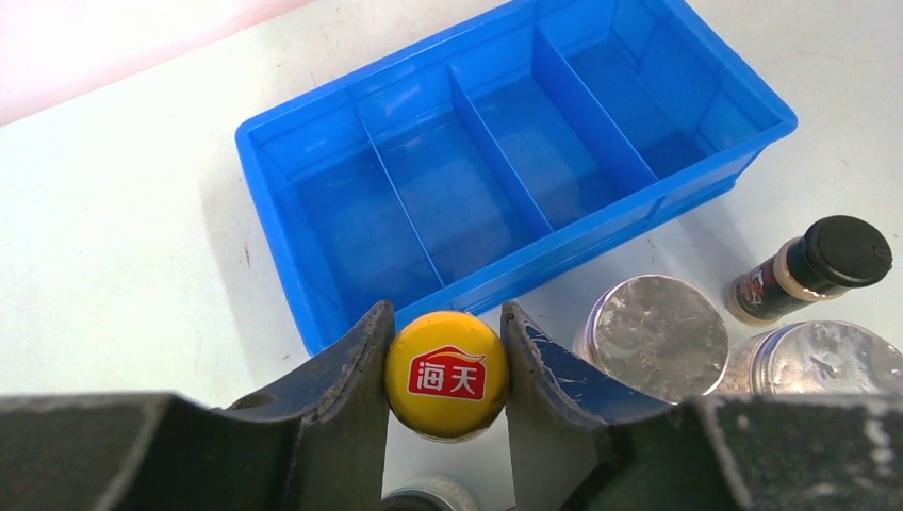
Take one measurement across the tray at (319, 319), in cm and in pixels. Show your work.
Actual size ≈ 34.9 cm
Edge pixels: (273, 258), (731, 49)
Size in pixels = √((731 - 273)² + (258 - 49)²) = 503 px
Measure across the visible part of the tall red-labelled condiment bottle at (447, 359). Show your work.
Actual size ≈ 3.2 cm
Edge pixels: (447, 311), (447, 439)
Size in pixels = 439 - 311 = 128 px
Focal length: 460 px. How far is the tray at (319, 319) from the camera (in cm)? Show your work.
Depth = focal length × actual size / size in pixels = 460 × 34.9 / 503 = 31.9 cm
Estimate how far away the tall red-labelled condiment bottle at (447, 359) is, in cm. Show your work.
Depth = focal length × actual size / size in pixels = 460 × 3.2 / 128 = 11.5 cm
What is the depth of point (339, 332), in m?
0.32
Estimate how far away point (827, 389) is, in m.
0.18
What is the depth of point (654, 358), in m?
0.19
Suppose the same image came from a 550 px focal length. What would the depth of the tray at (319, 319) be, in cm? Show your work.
Depth = focal length × actual size / size in pixels = 550 × 34.9 / 503 = 38.2 cm
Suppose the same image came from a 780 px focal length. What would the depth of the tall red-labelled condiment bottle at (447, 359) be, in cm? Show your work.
Depth = focal length × actual size / size in pixels = 780 × 3.2 / 128 = 19.5 cm
